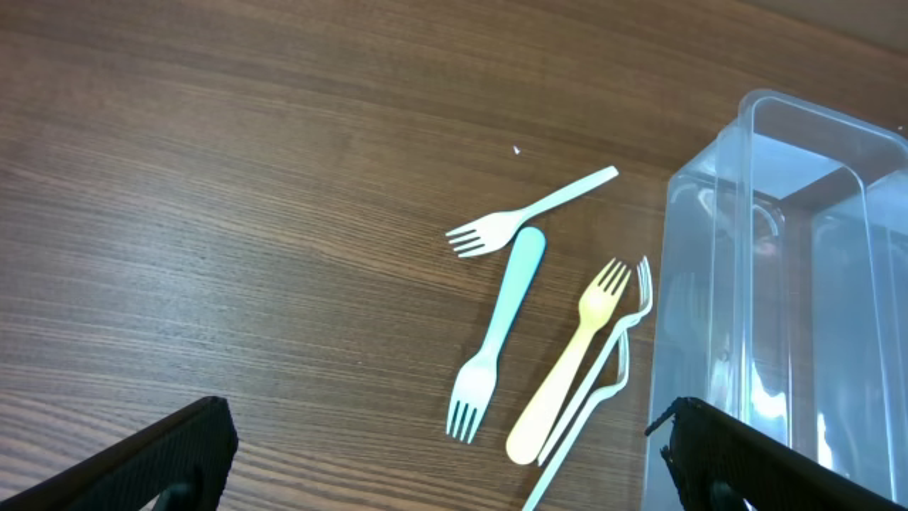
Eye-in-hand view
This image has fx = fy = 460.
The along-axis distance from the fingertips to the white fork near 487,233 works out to 24.2 cm.
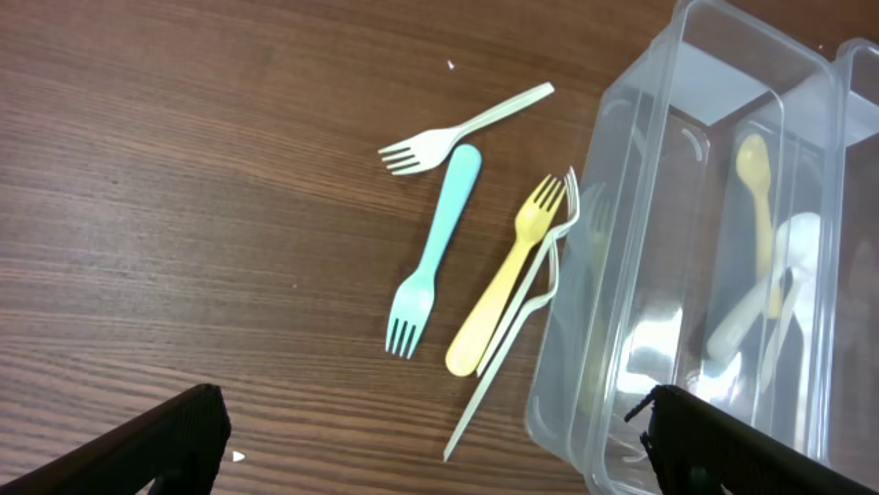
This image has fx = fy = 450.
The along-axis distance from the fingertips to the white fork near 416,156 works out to 24.4 cm.
